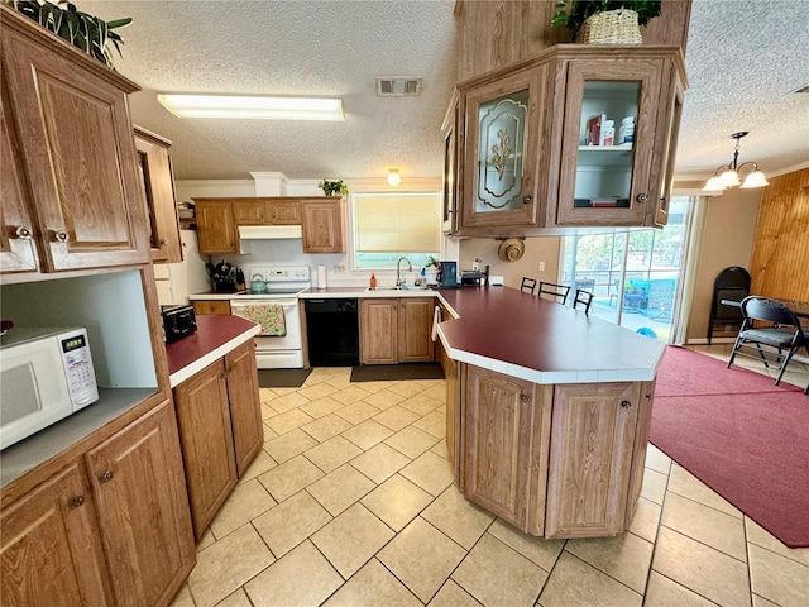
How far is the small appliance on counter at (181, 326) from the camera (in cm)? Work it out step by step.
Edge pixels: (173, 306), (173, 342)
Physical size: about 21.1 cm
Apparent size = 342 - 306 = 36 px
Focal length: about 300 px
Depth = focal length * physical size / apparent size = 300 * 21.1 / 36 = 175.8 cm
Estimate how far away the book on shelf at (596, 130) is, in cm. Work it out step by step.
Edge pixels: (597, 114), (597, 145)
Physical size: about 16.0 cm
Apparent size = 145 - 114 = 31 px
Depth = focal length * physical size / apparent size = 300 * 16.0 / 31 = 154.8 cm
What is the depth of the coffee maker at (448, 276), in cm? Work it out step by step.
Edge pixels: (447, 260), (447, 288)
Physical size: about 33.9 cm
Apparent size = 288 - 260 = 28 px
Depth = focal length * physical size / apparent size = 300 * 33.9 / 28 = 363.2 cm
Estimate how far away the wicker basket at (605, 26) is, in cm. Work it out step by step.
Edge pixels: (576, 38), (642, 38)
Physical size: about 31.4 cm
Apparent size = 642 - 576 = 66 px
Depth = focal length * physical size / apparent size = 300 * 31.4 / 66 = 142.7 cm
